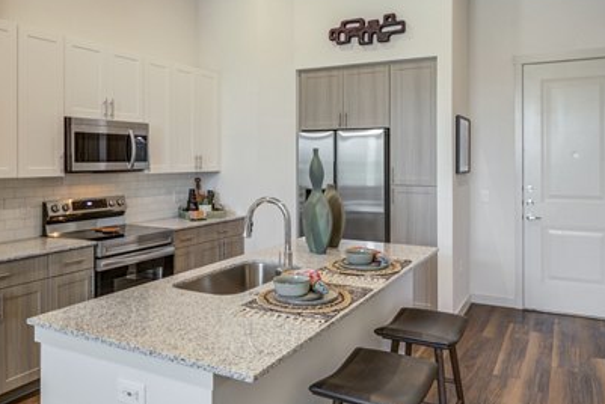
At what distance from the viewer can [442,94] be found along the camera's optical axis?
4399mm

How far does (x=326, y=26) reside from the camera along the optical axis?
16.1 ft

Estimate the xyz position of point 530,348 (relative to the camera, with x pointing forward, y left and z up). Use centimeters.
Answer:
(405, -177, -114)

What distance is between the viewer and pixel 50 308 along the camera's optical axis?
3226 millimetres

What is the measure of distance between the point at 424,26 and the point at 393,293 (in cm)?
259

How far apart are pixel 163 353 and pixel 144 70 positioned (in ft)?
11.0

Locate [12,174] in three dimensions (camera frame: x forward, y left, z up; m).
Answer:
(3.32, 1.87, 0.18)

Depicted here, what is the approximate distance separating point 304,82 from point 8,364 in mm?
3413

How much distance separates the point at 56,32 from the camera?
365 cm

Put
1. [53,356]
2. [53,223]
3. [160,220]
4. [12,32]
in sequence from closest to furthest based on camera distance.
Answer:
[53,356], [12,32], [53,223], [160,220]

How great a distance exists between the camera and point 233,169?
5.20 meters

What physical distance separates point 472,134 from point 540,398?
279 centimetres

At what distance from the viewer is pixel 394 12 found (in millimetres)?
4561

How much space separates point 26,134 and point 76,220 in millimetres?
871

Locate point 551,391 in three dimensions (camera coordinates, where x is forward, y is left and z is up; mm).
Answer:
(3313, -1582, -1200)

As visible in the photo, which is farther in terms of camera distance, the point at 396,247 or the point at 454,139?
the point at 454,139

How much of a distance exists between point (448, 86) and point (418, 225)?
1.23m

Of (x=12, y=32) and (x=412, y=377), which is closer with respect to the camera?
(x=412, y=377)

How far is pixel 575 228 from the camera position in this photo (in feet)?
15.9

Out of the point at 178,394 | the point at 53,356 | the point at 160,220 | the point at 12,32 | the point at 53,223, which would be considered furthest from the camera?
the point at 160,220

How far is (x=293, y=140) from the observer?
5.06 meters

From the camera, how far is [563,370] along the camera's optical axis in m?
3.64

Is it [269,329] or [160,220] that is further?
[160,220]
